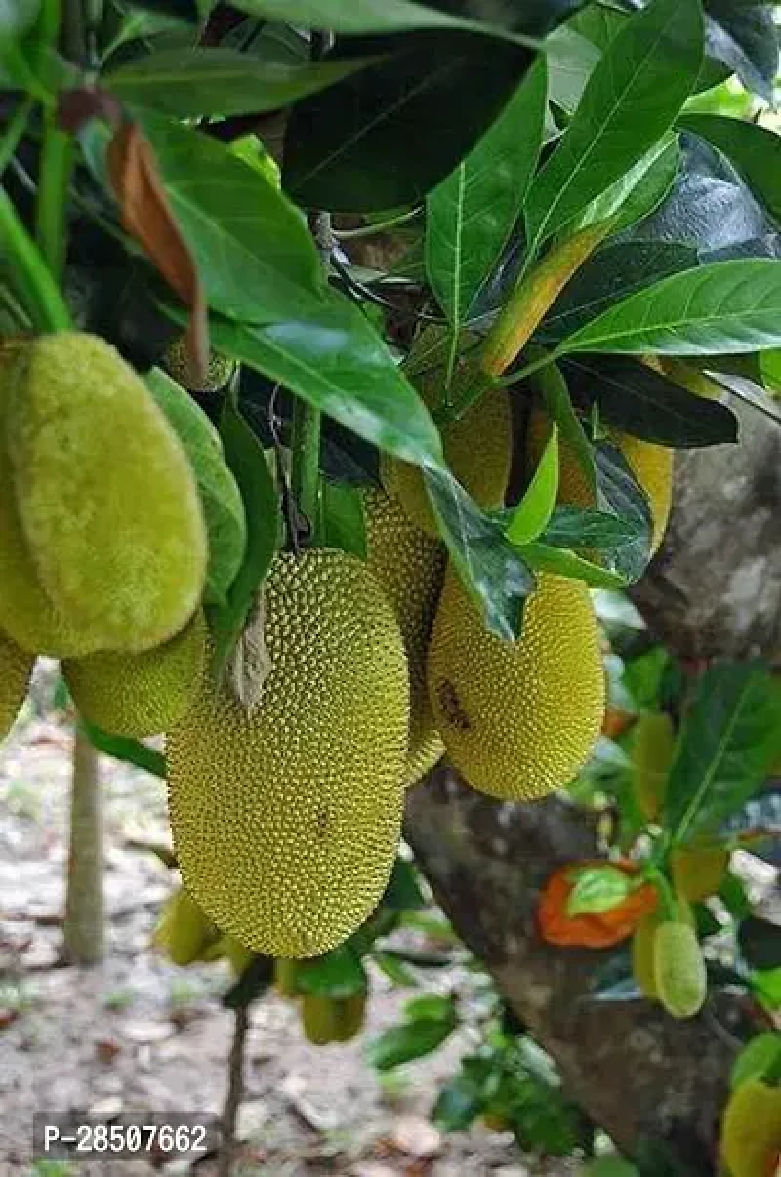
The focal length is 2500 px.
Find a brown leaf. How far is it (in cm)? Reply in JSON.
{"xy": [159, 231], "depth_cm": 143.0}
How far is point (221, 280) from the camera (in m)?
1.562
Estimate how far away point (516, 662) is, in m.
2.313
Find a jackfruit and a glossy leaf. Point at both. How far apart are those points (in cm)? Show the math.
Jackfruit: at (297, 766), depth ≈ 209.2 cm
Glossy leaf: at (483, 200), depth ≈ 200.8 cm
Gap in the image plane ≈ 48.5 cm
Depth gap = 209.2 - 200.8 = 8.4 cm
Total distance = √(gap in the image plane² + depth gap²) = √(48.5² + 8.4²) = 49.2 cm
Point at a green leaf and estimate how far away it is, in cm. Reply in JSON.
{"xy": [256, 535], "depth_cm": 178.3}
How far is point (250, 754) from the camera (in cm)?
208.8
